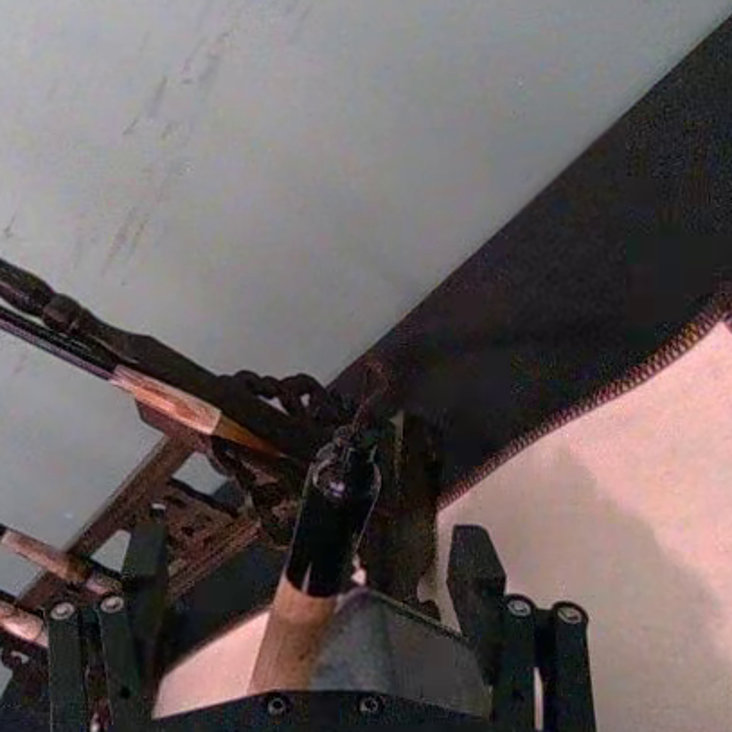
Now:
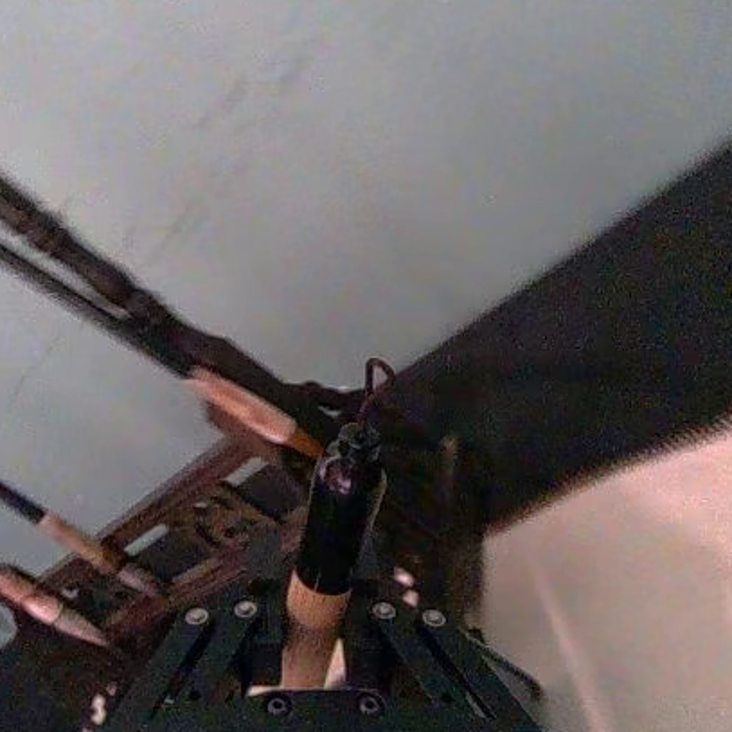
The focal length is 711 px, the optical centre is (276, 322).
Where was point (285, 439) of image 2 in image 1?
[213, 430]
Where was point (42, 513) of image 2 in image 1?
[1, 531]
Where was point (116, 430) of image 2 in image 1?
[93, 444]
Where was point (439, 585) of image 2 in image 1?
[382, 559]
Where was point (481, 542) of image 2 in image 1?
[433, 515]
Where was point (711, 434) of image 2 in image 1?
[633, 380]
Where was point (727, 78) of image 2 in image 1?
[634, 28]
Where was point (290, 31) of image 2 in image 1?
[202, 28]
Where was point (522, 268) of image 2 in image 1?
[464, 240]
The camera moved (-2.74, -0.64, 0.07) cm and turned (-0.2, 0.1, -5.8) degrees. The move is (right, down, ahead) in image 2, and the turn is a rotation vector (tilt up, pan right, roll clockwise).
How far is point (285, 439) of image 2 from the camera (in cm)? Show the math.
Match in image 1: (213, 430)
Lens distortion: small
Corrected for the turn = (213, 430) rotated by (0.2, -0.1, 5.8) degrees = (201, 421)
Shift in x = 201 - 285 = -84 px
Pixels from centre = 201 - 276 = -75 px
Depth = (focal length * move right - pixels from centre * move ahead) / shift = (711 * (-2.74) - (-75) * 0.07) / (-84) = (-1948.14 - (-5.25)) / (-84) = -1942.89 / (-84) = 23.1 cm
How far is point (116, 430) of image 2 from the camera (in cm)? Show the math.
Match in image 1: (93, 444)
Lens distortion: small
Corrected for the turn = (93, 444) rotated by (0.2, -0.1, 5.8) degrees = (81, 422)
Shift in x = 81 - 116 = -35 px
Pixels from centre = 81 - 276 = -195 px
Depth = (focal length * move right - pixels from centre * move ahead) / shift = (711 * (-2.74) - (-195) * 0.07) / (-35) = (-1948.14 - (-13.65)) / (-35) = -1934.49 / (-35) = 55.3 cm
